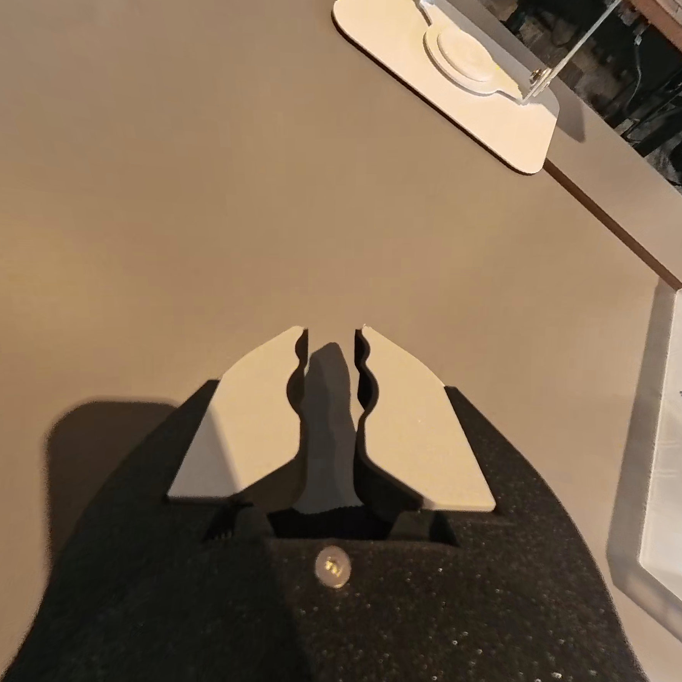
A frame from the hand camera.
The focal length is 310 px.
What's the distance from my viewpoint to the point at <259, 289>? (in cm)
About 16.2 cm.
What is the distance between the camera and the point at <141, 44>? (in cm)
About 18.7 cm.
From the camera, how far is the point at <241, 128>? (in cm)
About 19.3 cm.
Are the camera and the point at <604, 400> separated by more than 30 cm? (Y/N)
N.
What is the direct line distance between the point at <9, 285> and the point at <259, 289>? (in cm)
About 10.1 cm.
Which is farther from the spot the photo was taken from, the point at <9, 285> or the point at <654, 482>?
The point at <654, 482>.
